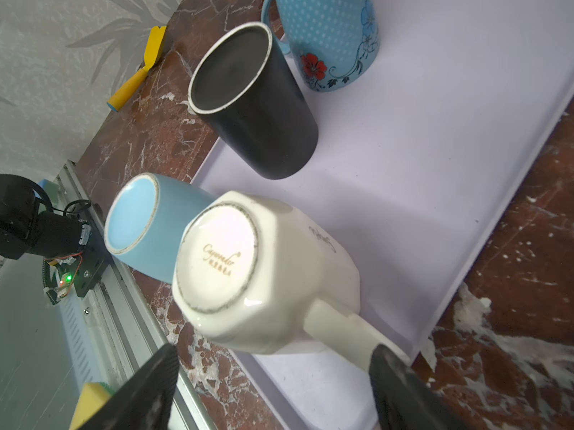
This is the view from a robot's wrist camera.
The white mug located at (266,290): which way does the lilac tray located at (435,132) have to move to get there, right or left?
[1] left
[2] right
1

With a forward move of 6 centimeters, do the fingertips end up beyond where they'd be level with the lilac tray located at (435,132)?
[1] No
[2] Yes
1

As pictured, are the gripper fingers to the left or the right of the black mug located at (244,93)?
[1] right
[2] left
1

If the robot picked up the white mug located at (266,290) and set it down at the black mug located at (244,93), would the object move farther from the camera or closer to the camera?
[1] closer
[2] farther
2

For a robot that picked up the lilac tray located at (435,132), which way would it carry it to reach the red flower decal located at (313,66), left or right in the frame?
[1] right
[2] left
2

